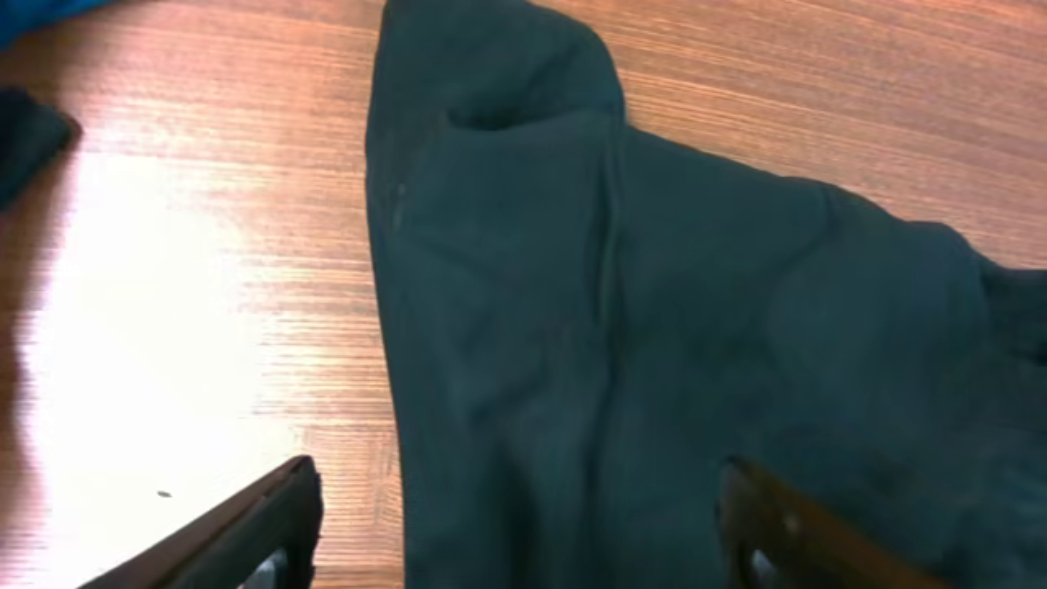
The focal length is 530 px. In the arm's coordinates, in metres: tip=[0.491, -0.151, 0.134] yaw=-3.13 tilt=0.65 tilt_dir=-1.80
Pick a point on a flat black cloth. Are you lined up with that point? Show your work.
Flat black cloth: pixel (622, 329)
Where the gripper would land if lowered straight down: (465, 430)
Error right in the image ≈ 0.073 m
Error up in the image ≈ 0.045 m
Image right, in the arm's axes = (cos(yaw), sin(yaw)) = (cos(-3.13), sin(-3.13)) = (-1.000, -0.012)
Image up, in the arm's axes = (-sin(yaw), cos(yaw)) = (0.012, -1.000)
Move = error right × image right + error up × image up = 0.073 × (-1.000, -0.012) + 0.045 × (0.012, -1.000) = (-0.072, -0.046) m
New position = tip + move = (0.491, -0.151) + (-0.072, -0.046) = (0.419, -0.197) m
Length of the move = √((-0.072)² + (-0.046)²) = 0.085 m
Lined up (within 0.02 m)? 0.085 ≥ 0.02, so no
